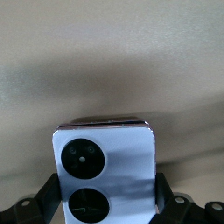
> Report the depth value at the phone at (105, 163). (in m) Digits only.
0.130
> Identify the one closer to the camera: the point at (178, 201) or the point at (61, 57).
point at (178, 201)
> What's the front-to-back distance from the point at (46, 9) to the point at (179, 154), relative to the camera? (in m) Digits only.
0.022
> does the point at (170, 119) exceed 0.26 m in distance from the camera
Nope
> What is the depth value of the point at (161, 188)? (in m) Digits only.
0.124
> I'd like the distance from the camera to the point at (144, 208). (in m) Digits only.
0.135
